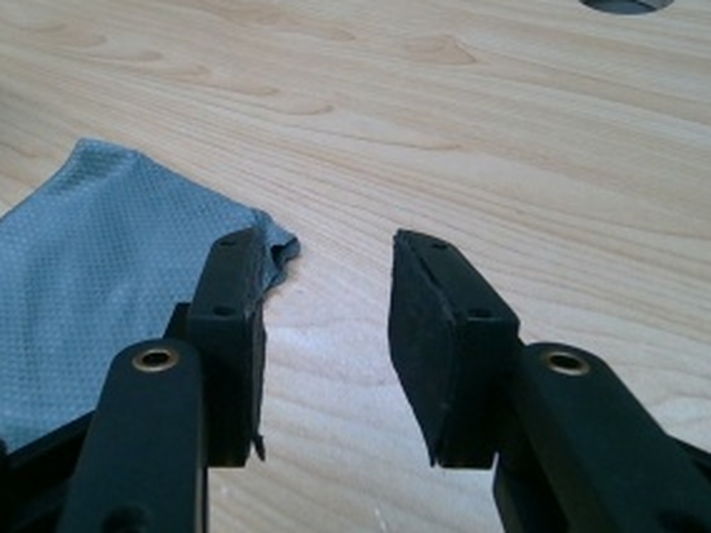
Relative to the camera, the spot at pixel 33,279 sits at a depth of 208mm.
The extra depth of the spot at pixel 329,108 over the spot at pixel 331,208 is 38mm.
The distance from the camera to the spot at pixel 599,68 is 270mm.
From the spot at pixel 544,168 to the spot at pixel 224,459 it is 193mm.
